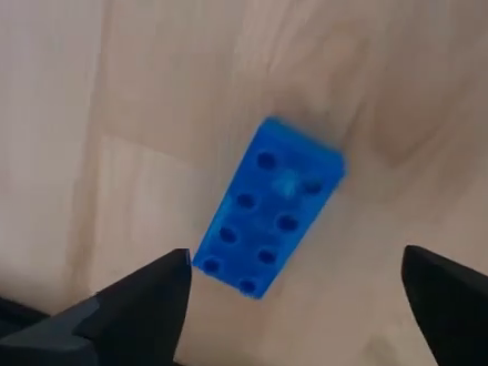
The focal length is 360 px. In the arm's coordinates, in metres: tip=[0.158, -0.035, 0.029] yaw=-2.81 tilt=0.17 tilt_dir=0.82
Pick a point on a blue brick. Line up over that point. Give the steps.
Blue brick: pixel (272, 211)
Where the gripper would land: (301, 230)
Offset right in the image ~ -0.010 m
Offset up in the image ~ 0.007 m
Image right, in the arm's axes = (cos(yaw), sin(yaw)) = (cos(-2.81), sin(-2.81)) = (-0.946, -0.326)
Image up, in the arm's axes = (-sin(yaw), cos(yaw)) = (0.326, -0.946)
Move = offset right * image right + offset up * image up = -0.010 * (-0.946, -0.326) + 0.007 * (0.326, -0.946) = (0.012, -0.003) m
Target = tip + move = (0.158, -0.035) + (0.012, -0.003) = (0.170, -0.038) m
Distance to move = sqrt(0.012**2 + (-0.003)**2) = 0.012 m
Lined up to begin with (within 0.02 m)? 0.012 < 0.02, so yes
